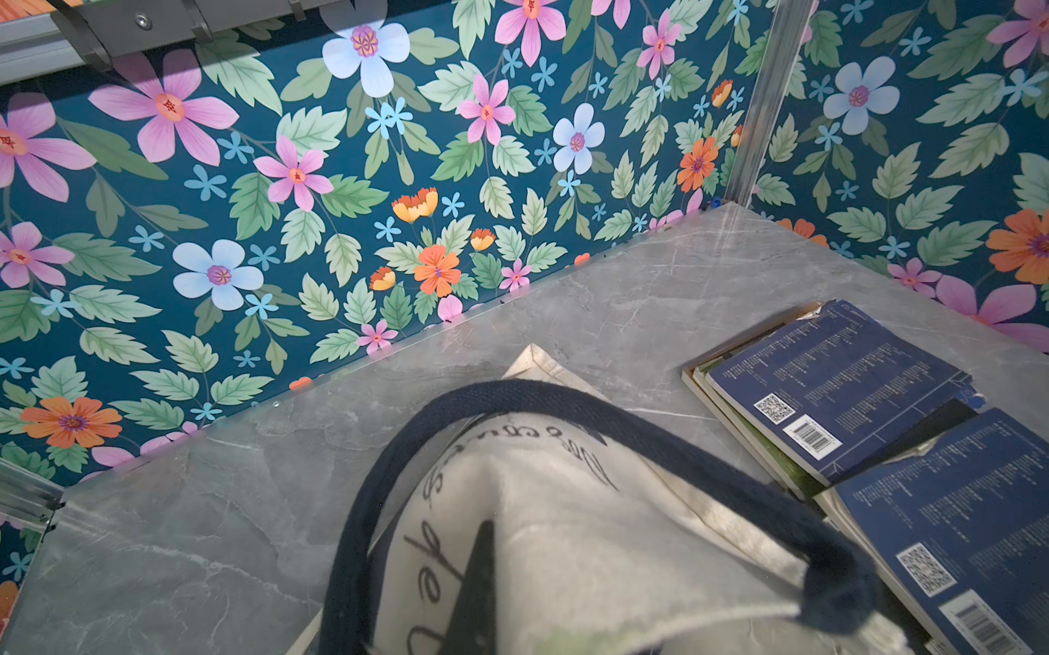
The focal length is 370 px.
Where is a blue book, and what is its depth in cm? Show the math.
Position in the image: (847, 394)
Endpoints: (805, 316), (883, 458)
Size in the image = √((883 - 805)² + (458 - 316)²) = 162 px
Real size ≈ 15.9 cm
Depth = focal length × real size / size in the image = 370 × 15.9 / 162 = 36.3 cm
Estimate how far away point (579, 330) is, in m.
0.54
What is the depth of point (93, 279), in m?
0.39
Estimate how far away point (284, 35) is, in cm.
35.3
